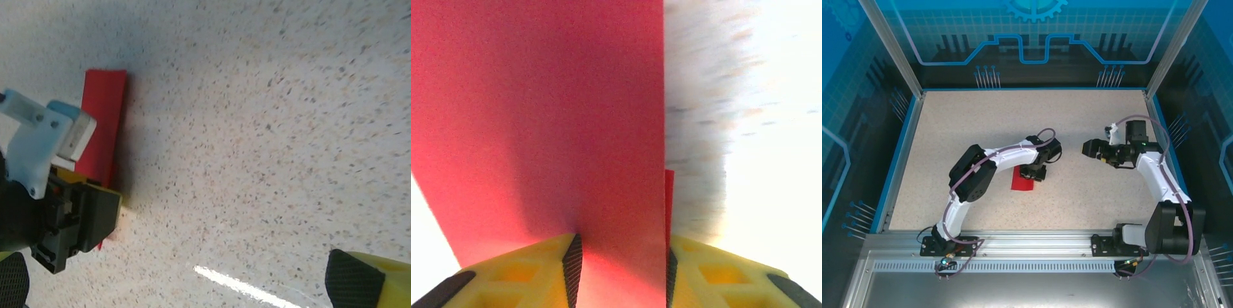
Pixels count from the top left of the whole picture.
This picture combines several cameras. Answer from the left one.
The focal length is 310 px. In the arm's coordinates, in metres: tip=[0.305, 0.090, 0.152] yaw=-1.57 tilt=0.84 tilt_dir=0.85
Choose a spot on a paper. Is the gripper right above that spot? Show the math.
Paper: at (105, 127)
Spot straight below the gripper: (319, 212)
Gap right in the image ~ -0.216 m
Gap up in the image ~ 0.075 m
Image right, in the arm's axes = (cos(yaw), sin(yaw)) = (cos(-1.57), sin(-1.57)) = (0.001, -1.000)
Image up, in the arm's axes = (-sin(yaw), cos(yaw)) = (1.000, 0.001)
Move = gap right * image right + gap up * image up = -0.216 * (0.001, -1.000) + 0.075 * (1.000, 0.001) = (0.075, 0.216) m
Target = tip + move = (0.305, 0.090) + (0.075, 0.216) = (0.380, 0.306) m
Distance to move = sqrt(0.075**2 + 0.216**2) = 0.229 m
Lined up (within 0.02 m)? 0.229 >= 0.02, so no
